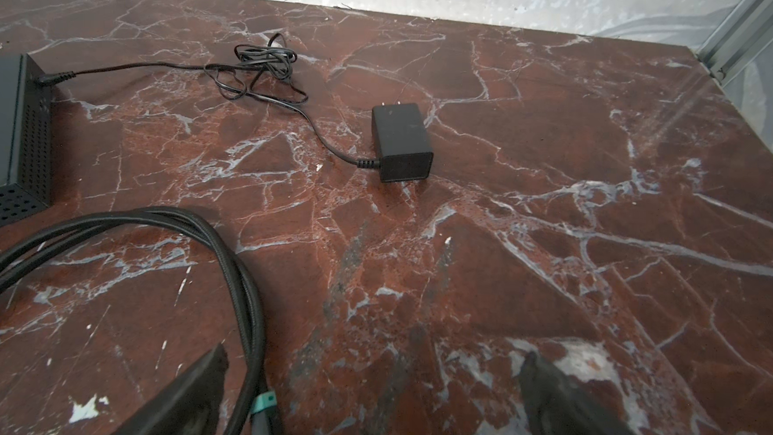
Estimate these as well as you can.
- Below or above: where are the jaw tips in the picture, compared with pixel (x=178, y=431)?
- above
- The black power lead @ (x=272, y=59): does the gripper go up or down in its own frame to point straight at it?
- up
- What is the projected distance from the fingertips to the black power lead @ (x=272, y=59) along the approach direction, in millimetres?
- 237 millimetres
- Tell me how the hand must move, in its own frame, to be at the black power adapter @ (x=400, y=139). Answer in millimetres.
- 24 millimetres right; 29 millimetres up; 132 millimetres forward
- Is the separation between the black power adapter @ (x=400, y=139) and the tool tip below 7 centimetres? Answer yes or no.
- no
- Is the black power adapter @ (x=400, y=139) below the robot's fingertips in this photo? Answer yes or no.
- no
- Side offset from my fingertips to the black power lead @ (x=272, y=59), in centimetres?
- 8.6 centimetres left
